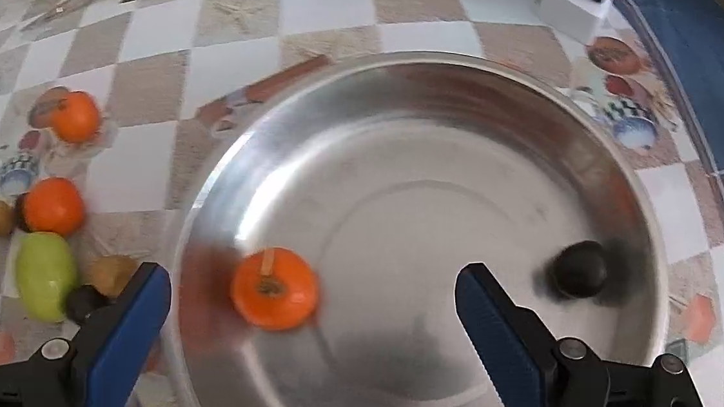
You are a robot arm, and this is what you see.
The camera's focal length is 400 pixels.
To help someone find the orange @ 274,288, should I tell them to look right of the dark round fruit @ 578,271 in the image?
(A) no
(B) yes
A
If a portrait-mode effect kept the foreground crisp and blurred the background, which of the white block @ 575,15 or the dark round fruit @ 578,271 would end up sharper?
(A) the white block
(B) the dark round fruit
B
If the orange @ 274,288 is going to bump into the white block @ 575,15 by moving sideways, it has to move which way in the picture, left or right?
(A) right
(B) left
A
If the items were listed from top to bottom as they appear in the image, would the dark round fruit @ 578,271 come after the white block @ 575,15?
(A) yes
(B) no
A
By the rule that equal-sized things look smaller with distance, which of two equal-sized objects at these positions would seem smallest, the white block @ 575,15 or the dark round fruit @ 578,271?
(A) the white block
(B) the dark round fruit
A
